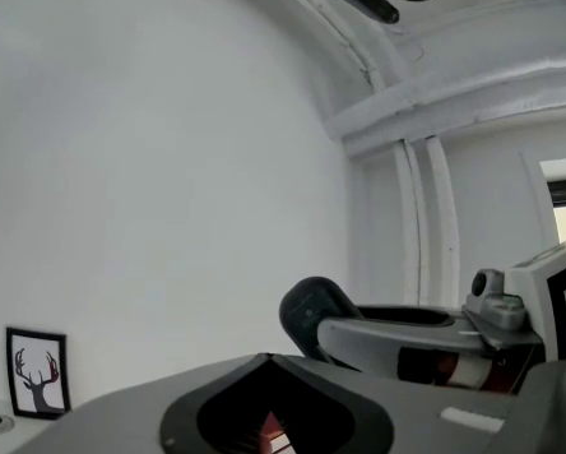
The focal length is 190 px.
So how far away from us is the dark computer mouse seen at (312, 313) in this picture (inches)? Leave out the unit.
5.3
What distance is the white wall seen at (115, 189) from the camera at (inches)? Leave out the unit.
15.2
Range to the point at (93, 194) (inches)? Leave out the unit.
13.6
